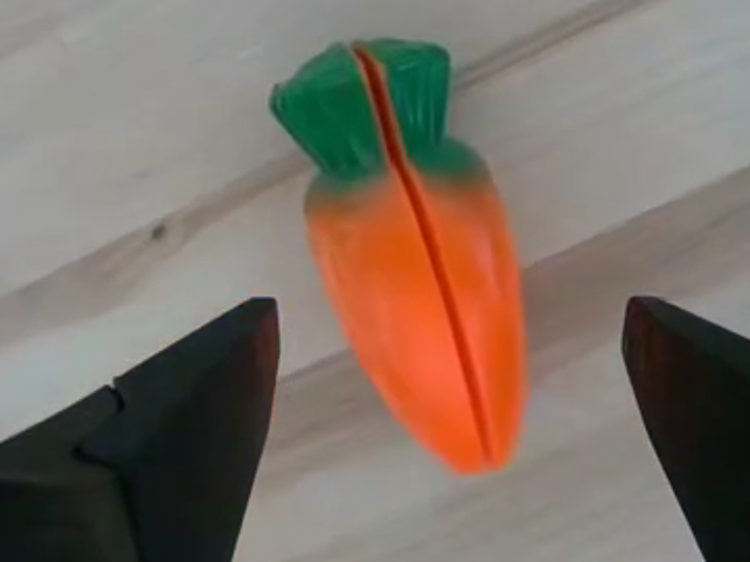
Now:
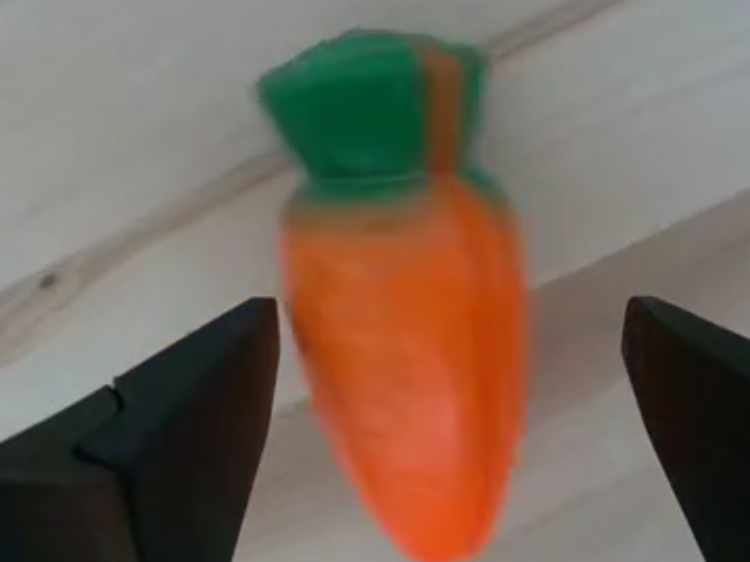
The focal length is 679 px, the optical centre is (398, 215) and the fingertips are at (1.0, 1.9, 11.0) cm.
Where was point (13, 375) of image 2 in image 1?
[125, 313]
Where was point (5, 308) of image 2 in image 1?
[118, 255]
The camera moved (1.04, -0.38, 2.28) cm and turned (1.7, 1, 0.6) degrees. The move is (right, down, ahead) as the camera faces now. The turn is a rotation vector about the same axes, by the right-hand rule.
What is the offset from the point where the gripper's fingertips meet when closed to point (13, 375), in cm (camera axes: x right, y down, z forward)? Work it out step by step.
In image 1: (125, 313)
Lens distortion: small
Corrected for the turn = (125, 313) rotated by (-1.7, -1, -0.6) degrees = (111, 337)
Shift in x = 111 - 13 = 98 px
Pixels from centre = 111 - 398 = -287 px
Depth = (focal length × move right - pixels from centre × move ahead) / shift = (679 × 1.04 - (-287) × 2.28) / 98 = (706.16 - (-654.36)) / 98 = 1360.52 / 98 = 13.9 cm
Right of the camera = (x - centre x) × depth / focal length = (13 - 398) × 13.9 / 679 = -7.9 cm
Down from the camera = (y - centre y) × depth / focal length = (375 - 215) × 13.9 / 679 = 3.3 cm
From the fingertips = (right, down, depth) - fingertips = (-7.9, 3.3, 13.9) - (1.0, 1.9, 11.0) = (-8.9, 1.4, 2.9) cm
If I closed now, would that point be between the fingertips? no
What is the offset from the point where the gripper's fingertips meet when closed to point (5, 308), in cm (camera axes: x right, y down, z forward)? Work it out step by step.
In image 1: (118, 255)
Lens distortion: small
Corrected for the turn = (118, 255) rotated by (-1.7, -1, -0.6) degrees = (104, 279)
Shift in x = 104 - 5 = 99 px
Pixels from centre = 104 - 398 = -294 px
Depth = (focal length × move right - pixels from centre × move ahead) / shift = (679 × 1.04 - (-294) × 2.28) / 99 = (706.16 - (-670.32)) / 99 = 1376.48 / 99 = 13.9 cm
Right of the camera = (x - centre x) × depth / focal length = (5 - 398) × 13.9 / 679 = -8.0 cm
Down from the camera = (y - centre y) × depth / focal length = (308 - 215) × 13.9 / 679 = 1.9 cm
From the fingertips = (right, down, depth) - fingertips = (-8.0, 1.9, 13.9) - (1.0, 1.9, 11.0) = (-9.0, 0.0, 2.9) cm
If I closed now, would that point be between the fingertips? no
